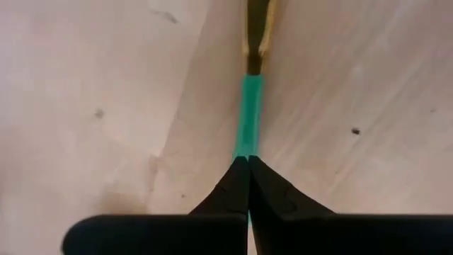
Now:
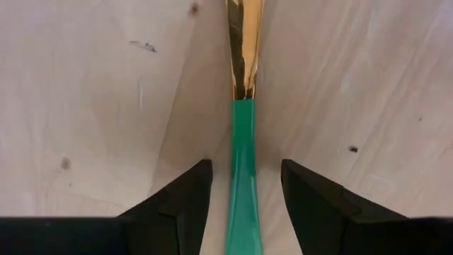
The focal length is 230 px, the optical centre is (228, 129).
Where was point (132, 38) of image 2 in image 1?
[156, 7]
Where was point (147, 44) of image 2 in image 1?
[168, 13]
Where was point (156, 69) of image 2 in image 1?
[176, 37]
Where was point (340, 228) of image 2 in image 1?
on the gripper
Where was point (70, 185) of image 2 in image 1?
[102, 130]
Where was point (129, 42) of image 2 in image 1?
[154, 11]
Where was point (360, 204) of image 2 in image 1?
on the gripper
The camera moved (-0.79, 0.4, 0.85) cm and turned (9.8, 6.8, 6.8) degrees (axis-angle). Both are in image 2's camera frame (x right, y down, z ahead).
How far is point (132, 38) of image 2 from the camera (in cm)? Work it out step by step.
Same point in image 1: (156, 7)
Lens distortion: small
Corrected for the turn = (156, 7) rotated by (-9.8, -6.8, -6.8) degrees = (119, 60)
Parallax in y = 60 - 38 = 22 px
Pixels from centre = 60 - 129 = -69 px
Depth = (focal length * move down - pixels from centre * move ahead) / parallax = (230 * 0.4 - (-69) * 0.85) / 22 = (92 - (-58.65)) / 22 = 150.65 / 22 = 6.8 cm
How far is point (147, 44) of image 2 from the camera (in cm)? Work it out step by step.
Same point in image 1: (168, 13)
Lens distortion: small
Corrected for the turn = (168, 13) rotated by (-9.8, -6.8, -6.8) degrees = (132, 64)
Parallax in y = 64 - 44 = 20 px
Pixels from centre = 64 - 129 = -65 px
Depth = (focal length * move down - pixels from centre * move ahead) / parallax = (230 * 0.4 - (-65) * 0.85) / 20 = (92 - (-55.25)) / 20 = 147.25 / 20 = 7.4 cm
